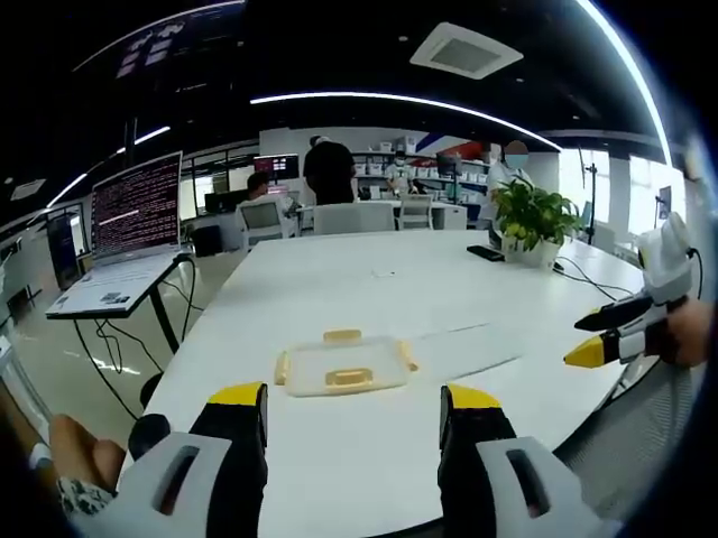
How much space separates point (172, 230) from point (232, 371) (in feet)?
1.15

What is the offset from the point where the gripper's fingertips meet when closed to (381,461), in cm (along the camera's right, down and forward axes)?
(3.1, 14.0, 6.7)

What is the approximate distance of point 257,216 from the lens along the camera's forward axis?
85.12 inches

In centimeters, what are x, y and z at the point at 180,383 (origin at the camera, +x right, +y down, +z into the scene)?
(-27.5, 16.7, 27.2)

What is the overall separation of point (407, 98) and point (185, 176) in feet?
16.77

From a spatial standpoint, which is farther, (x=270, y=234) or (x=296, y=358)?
(x=270, y=234)

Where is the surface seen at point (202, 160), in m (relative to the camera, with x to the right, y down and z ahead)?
(-3.618, -2.799, 4.296)

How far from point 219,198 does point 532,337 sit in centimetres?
525.9

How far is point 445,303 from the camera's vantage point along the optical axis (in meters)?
0.50

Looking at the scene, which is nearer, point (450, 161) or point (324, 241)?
point (324, 241)

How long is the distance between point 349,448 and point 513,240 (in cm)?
94.0

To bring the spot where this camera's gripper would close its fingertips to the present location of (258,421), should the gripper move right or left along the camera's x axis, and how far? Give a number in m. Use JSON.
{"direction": "left", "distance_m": 0.034}

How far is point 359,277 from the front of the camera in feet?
2.15

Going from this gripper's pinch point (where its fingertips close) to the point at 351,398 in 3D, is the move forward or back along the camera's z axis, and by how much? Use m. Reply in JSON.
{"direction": "forward", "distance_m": 0.154}

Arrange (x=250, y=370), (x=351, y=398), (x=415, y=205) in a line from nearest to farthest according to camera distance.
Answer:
(x=351, y=398) → (x=250, y=370) → (x=415, y=205)

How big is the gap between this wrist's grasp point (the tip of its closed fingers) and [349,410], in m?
0.18

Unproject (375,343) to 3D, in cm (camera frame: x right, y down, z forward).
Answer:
(3.5, 10.8, 38.3)

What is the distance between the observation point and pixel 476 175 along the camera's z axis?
16.035 feet

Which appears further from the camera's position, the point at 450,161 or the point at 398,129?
the point at 398,129

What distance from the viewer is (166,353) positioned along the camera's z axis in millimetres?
1459

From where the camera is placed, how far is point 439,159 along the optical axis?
394.0 centimetres

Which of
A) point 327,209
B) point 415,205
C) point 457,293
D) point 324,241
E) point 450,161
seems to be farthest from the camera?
point 450,161

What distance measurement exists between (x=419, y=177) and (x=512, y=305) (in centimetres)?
505.6

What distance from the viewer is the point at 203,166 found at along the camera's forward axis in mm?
4347

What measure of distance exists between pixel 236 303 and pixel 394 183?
173.63 inches

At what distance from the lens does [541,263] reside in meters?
0.67

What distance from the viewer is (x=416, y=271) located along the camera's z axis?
2.245ft
